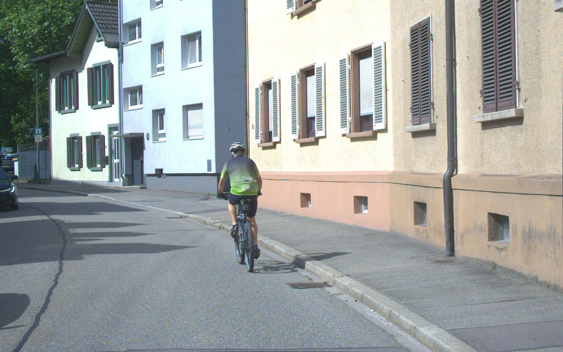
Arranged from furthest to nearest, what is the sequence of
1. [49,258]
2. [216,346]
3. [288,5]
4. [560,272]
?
[288,5] > [49,258] > [560,272] > [216,346]

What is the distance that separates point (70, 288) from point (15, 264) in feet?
10.9

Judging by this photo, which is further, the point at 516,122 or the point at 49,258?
the point at 49,258

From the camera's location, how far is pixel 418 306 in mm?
9676

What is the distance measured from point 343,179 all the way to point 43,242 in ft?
19.3

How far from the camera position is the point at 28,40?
204 ft

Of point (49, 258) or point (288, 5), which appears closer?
point (49, 258)

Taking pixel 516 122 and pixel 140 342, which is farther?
pixel 516 122

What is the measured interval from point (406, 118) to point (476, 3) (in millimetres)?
4157

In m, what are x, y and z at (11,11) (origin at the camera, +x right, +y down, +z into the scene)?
(-17.46, -10.43, 65.38)

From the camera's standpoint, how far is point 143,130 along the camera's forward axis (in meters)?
44.9

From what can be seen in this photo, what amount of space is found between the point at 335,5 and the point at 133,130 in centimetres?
2657

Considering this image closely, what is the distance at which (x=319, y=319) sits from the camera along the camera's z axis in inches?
382

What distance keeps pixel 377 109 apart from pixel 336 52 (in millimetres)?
2428

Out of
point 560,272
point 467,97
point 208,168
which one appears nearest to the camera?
point 560,272

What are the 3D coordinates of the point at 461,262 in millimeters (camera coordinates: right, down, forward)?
(2349, 1150, 12943)

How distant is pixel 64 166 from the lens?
2119 inches

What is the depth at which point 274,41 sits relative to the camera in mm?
25416

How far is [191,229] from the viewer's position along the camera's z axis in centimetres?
2127

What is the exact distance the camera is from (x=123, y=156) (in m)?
47.5

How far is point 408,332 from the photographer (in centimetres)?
899

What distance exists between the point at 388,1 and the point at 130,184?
29.7 metres

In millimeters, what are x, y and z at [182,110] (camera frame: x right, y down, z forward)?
(-4012, -2517, 41364)
